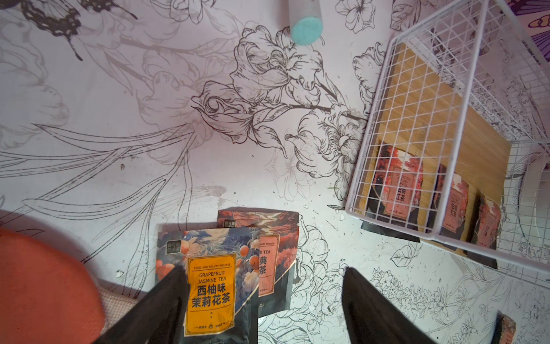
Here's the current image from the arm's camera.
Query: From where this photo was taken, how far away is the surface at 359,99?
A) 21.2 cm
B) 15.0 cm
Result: A
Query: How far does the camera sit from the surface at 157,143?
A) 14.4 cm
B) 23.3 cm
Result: A
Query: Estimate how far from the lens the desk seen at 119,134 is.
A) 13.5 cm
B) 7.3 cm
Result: A
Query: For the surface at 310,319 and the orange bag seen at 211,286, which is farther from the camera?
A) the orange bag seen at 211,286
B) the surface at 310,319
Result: B
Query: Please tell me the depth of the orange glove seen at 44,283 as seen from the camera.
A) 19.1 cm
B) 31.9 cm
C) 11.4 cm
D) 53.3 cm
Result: C
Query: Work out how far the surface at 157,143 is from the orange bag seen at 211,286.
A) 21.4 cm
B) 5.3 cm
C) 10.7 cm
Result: C
